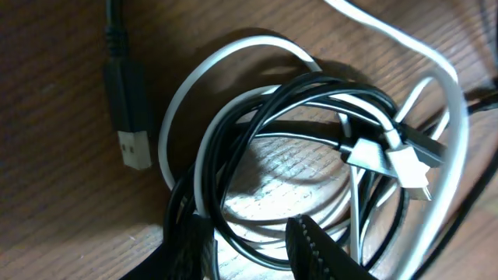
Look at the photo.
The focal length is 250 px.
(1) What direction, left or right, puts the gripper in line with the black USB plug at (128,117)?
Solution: The black USB plug at (128,117)? left.
